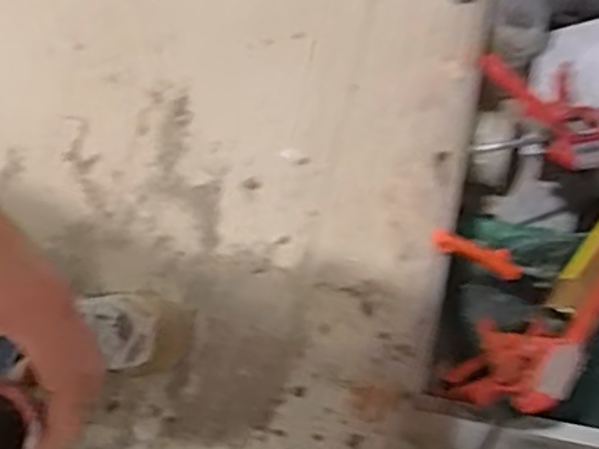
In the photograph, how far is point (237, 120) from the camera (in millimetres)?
1111

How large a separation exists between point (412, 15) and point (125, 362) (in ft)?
2.11

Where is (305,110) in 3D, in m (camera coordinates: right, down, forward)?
(0.008, -0.162, 1.109)

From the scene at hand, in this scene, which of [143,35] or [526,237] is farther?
[143,35]

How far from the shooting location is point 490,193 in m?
0.99

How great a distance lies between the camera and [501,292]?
86.8 cm

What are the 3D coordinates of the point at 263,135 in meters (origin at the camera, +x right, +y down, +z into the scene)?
(-0.050, -0.125, 1.096)

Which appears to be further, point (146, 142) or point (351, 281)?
point (146, 142)

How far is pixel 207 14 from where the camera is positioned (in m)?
1.22

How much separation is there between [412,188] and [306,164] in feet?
0.49

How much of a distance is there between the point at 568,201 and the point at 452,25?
0.34 meters

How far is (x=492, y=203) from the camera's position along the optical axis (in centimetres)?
99.1

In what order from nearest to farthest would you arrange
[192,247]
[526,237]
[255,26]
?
1. [526,237]
2. [192,247]
3. [255,26]

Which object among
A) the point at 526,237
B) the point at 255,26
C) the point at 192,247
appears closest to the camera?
the point at 526,237

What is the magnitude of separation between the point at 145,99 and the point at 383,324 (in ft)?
1.59

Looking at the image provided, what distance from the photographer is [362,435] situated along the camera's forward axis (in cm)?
89.2

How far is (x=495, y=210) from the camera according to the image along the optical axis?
99.2cm

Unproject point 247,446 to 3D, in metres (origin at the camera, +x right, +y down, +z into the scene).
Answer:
(-0.061, 0.258, 0.907)

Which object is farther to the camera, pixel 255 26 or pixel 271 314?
pixel 255 26

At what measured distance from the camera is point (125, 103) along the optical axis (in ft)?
3.75

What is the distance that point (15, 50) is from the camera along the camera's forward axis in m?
1.20

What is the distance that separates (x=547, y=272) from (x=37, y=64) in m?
0.80

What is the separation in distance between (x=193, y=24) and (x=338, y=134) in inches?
12.31
